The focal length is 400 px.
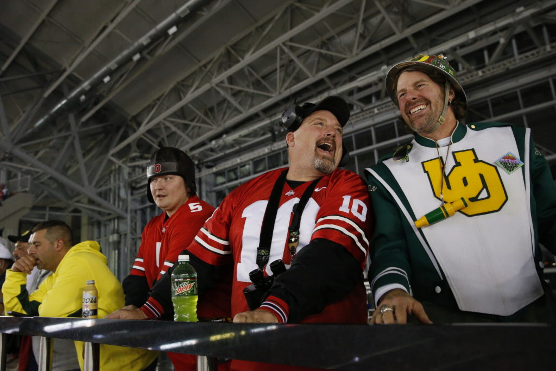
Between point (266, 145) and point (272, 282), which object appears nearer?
point (272, 282)

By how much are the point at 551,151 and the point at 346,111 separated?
621 centimetres

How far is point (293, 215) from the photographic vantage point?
1.69 metres

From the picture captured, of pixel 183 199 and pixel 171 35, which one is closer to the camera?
pixel 183 199

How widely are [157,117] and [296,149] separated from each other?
8.53 meters

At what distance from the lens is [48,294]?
91.6 inches

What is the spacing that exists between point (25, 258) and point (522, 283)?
3.22 m

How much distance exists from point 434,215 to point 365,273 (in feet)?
20.7

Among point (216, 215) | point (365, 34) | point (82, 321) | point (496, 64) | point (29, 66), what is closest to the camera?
point (82, 321)

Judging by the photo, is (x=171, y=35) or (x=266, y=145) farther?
(x=266, y=145)

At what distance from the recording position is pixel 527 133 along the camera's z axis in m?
1.64

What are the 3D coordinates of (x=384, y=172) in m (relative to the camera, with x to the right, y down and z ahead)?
(0.48, -0.06, 1.78)

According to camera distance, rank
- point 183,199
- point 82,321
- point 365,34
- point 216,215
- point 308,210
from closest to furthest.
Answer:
point 82,321 < point 308,210 < point 216,215 < point 183,199 < point 365,34

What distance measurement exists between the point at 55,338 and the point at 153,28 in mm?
6659

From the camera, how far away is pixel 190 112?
1091cm

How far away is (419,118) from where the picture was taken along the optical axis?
1760 millimetres

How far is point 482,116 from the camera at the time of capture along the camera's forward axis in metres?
7.60

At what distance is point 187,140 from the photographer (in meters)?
10.5

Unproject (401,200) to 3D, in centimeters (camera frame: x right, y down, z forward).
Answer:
(52, 6, 167)

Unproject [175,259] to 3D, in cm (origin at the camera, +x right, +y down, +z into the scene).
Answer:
(-57, 41, 220)

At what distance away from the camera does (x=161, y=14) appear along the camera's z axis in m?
7.75

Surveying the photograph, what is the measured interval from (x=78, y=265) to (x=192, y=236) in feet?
2.45

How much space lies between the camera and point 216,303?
2.15 m
